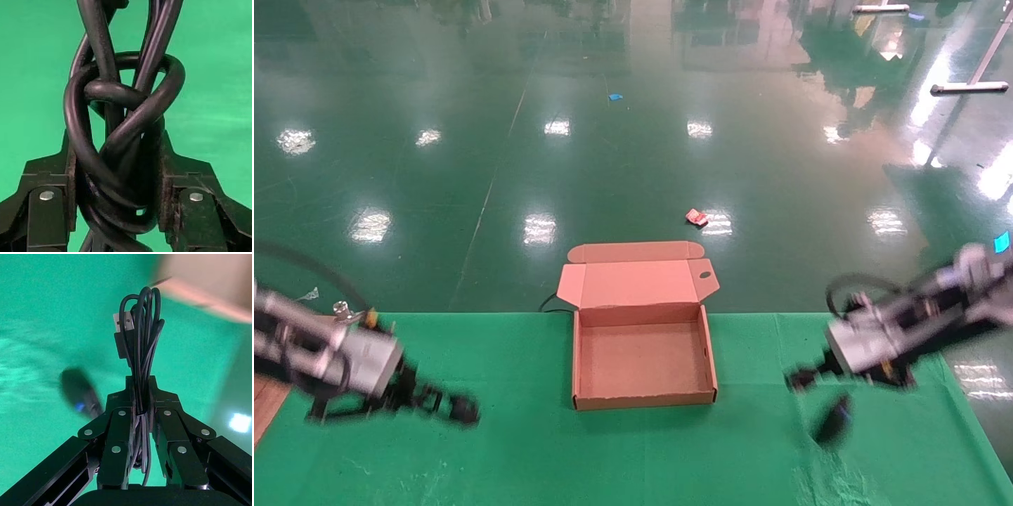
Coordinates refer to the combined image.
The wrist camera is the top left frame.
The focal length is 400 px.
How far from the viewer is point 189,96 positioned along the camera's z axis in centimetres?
34.5

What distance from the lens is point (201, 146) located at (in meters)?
0.358

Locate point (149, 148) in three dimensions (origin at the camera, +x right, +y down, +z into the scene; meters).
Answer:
(0.008, 0.008, 0.147)

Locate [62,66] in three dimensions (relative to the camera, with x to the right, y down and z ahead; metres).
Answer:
(-0.055, -0.050, 0.340)

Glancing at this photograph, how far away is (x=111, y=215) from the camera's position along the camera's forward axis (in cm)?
13.9

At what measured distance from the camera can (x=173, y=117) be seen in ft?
1.161

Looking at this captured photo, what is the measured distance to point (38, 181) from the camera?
0.416ft

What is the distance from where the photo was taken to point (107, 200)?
0.139 m

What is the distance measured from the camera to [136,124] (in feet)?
0.434

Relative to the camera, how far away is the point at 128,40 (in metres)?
0.337

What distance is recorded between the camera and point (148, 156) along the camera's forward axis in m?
0.148
